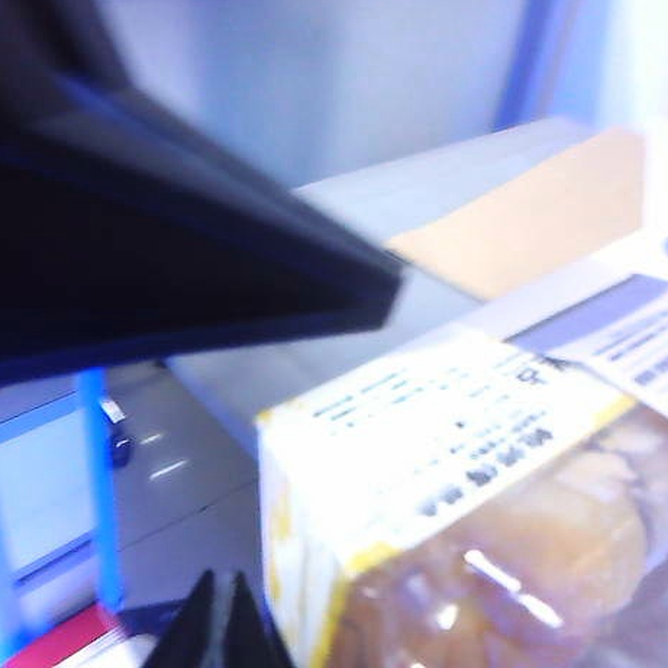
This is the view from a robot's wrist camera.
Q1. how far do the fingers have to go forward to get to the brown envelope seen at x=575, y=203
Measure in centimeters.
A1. 22.4 cm

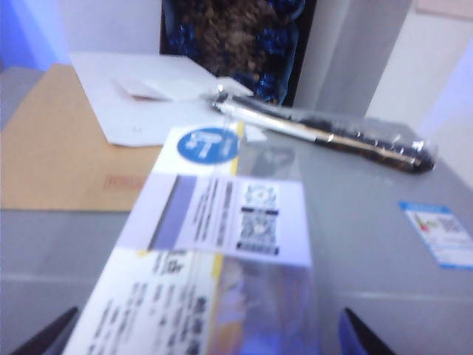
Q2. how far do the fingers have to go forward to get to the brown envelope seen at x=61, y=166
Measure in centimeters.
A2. 13.2 cm

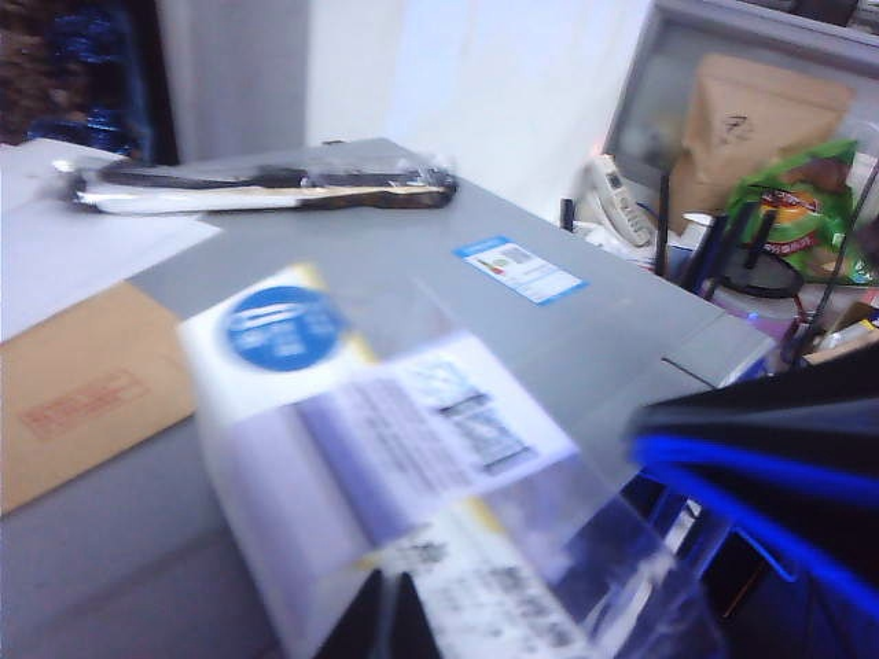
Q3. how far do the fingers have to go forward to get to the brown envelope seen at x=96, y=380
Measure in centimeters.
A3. 11.5 cm

